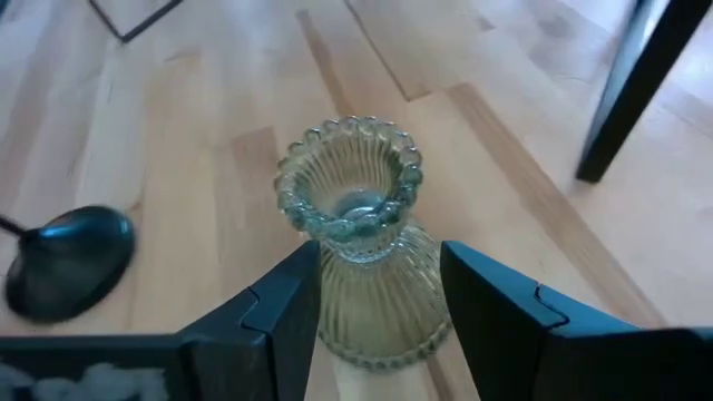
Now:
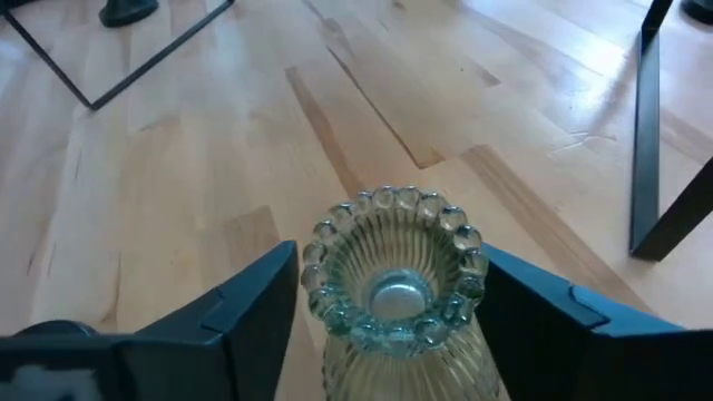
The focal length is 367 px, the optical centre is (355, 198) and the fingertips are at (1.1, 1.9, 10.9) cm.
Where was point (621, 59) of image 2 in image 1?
[618, 11]
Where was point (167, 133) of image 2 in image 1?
[189, 64]
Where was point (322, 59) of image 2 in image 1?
[332, 2]
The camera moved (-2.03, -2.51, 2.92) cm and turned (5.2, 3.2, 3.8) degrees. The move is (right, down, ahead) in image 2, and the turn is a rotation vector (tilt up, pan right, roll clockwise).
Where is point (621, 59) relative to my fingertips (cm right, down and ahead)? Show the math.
In image 1: (618, 11)
Lens distortion: small
Without the rotation = (618, 11) rotated by (-5.2, -3.2, -3.8) degrees = (567, 42)
Shift in x = 567 - 621 = -54 px
Pixels from centre = 567 - 355 = 212 px
Depth = (focal length * move right - pixels from centre * move ahead) / shift = (367 * (-2.03) - 212 * 2.92) / (-54) = (-745.01 - 619.04) / (-54) = -1364.05 / (-54) = 25.3 cm
Right of the camera ≈ 18.7 cm
Down from the camera ≈ -9.7 cm
Offset = (right, down, depth) - fingertips = (18.7, -9.7, 25.3) - (1.1, 1.9, 10.9) = (17.6, -11.6, 14.4) cm
If I closed now, would that point be between the fingertips? no
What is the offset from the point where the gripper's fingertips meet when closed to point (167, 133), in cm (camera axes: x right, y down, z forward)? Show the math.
In image 1: (189, 64)
Lens distortion: small
Without the rotation = (189, 64) rotated by (-5.2, -3.2, -3.8) degrees = (161, 109)
Shift in y = 109 - 133 = -24 px
Pixels from centre = 109 - 198 = -89 px
Depth = (focal length * move down - pixels from centre * move ahead) / shift = (367 * (-2.51) - (-89) * 2.92) / (-24) = (-921.17 - (-259.88)) / (-24) = -661.29 / (-24) = 27.6 cm
Right of the camera ≈ -14.3 cm
Down from the camera ≈ -5.0 cm
Offset = (right, down, depth) - fingertips = (-14.3, -5.0, 27.6) - (1.1, 1.9, 10.9) = (-15.4, -6.9, 16.7) cm
If I closed now, would that point be between the fingertips? no
